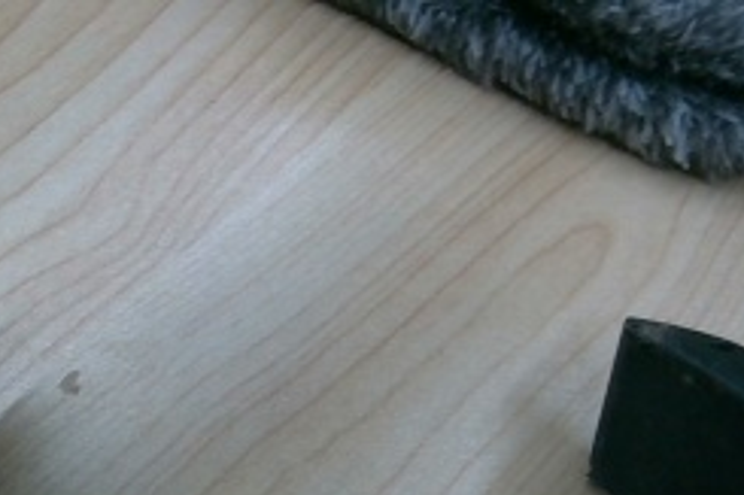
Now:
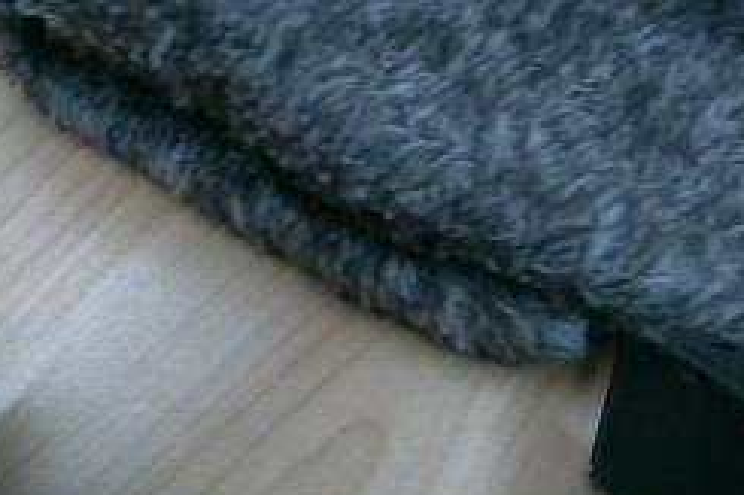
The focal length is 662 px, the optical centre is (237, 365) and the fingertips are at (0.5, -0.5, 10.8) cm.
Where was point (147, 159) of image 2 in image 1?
[387, 5]
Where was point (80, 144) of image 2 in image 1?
[312, 2]
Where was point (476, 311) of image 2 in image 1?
[700, 121]
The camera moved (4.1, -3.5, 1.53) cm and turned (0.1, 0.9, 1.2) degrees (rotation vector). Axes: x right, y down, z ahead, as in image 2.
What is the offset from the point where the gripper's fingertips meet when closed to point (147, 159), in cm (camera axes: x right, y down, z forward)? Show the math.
Same point in image 1: (387, 5)
Lens distortion: small
With the camera's turn undone = (387, 5) rotated by (-0.1, -0.9, -1.2) degrees = (368, 5)
Shift in x = 368 - 147 = 221 px
Pixels from centre = 368 - 237 = 131 px
Depth = (focal length * move right - pixels from centre * move ahead) / shift = (662 * 4.1 - 131 * 1.53) / 221 = (2714.2 - 200.43) / 221 = 2513.77 / 221 = 11.4 cm
Right of the camera = (x - centre x) * depth / focal length = (147 - 237) * 11.4 / 662 = -1.5 cm
Down from the camera = (y - centre y) * depth / focal length = (159 - 365) * 11.4 / 662 = -3.5 cm
Offset = (right, down, depth) - fingertips = (-1.5, -3.5, 11.4) - (0.5, -0.5, 10.8) = (-2.0, -3.0, 0.6) cm
If I closed now, would that point be between the fingertips? no
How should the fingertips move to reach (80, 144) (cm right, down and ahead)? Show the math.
Same point in image 1: (312, 2)
Lens distortion: small
With the camera's turn undone = (312, 2) rotated by (-0.1, -0.9, -1.2) degrees = (294, 3)
Shift in x = 294 - 80 = 214 px
Pixels from centre = 294 - 237 = 57 px
Depth = (focal length * move right - pixels from centre * move ahead) / shift = (662 * 4.1 - 57 * 1.53) / 214 = (2714.2 - 87.21) / 214 = 2626.99 / 214 = 12.3 cm
Right of the camera = (x - centre x) * depth / focal length = (80 - 237) * 12.3 / 662 = -2.9 cm
Down from the camera = (y - centre y) * depth / focal length = (144 - 365) * 12.3 / 662 = -4.1 cm
Offset = (right, down, depth) - fingertips = (-2.9, -4.1, 12.3) - (0.5, -0.5, 10.8) = (-3.4, -3.6, 1.5) cm
If I closed now, would that point be between the fingertips? no
